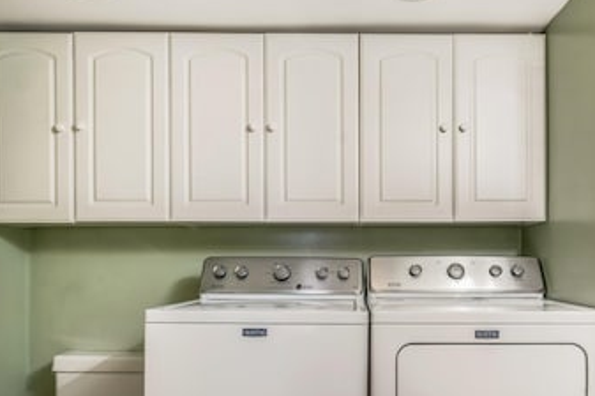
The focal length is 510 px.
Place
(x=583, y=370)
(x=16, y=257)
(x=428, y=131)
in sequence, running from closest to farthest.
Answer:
(x=583, y=370)
(x=428, y=131)
(x=16, y=257)

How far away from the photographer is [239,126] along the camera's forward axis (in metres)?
2.32

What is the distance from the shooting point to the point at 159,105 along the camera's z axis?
93.1 inches

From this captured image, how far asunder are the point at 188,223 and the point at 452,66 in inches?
53.1

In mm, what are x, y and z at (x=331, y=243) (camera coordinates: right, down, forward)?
(175, 230, 2546)

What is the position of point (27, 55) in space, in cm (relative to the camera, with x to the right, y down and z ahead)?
(-113, -58, 246)

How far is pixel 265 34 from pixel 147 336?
137 centimetres

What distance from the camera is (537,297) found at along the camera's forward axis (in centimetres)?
207

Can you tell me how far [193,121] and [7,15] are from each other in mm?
835

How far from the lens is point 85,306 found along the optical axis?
2.67 m

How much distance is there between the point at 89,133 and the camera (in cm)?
238

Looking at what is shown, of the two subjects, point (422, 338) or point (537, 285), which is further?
point (537, 285)

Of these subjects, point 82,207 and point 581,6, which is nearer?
point 581,6

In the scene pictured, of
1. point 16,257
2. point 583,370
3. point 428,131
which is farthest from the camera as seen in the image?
point 16,257

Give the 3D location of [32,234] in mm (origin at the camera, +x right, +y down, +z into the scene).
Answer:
(-1304, 202, 2763)

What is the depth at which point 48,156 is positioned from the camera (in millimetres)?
2404

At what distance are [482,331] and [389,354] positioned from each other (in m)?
0.31

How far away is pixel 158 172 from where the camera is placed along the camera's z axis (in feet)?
7.65

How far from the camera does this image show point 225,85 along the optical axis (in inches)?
92.4

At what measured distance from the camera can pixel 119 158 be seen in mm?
2362

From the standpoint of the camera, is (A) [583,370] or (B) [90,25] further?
(B) [90,25]

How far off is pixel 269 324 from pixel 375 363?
0.37m

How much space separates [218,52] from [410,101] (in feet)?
2.79
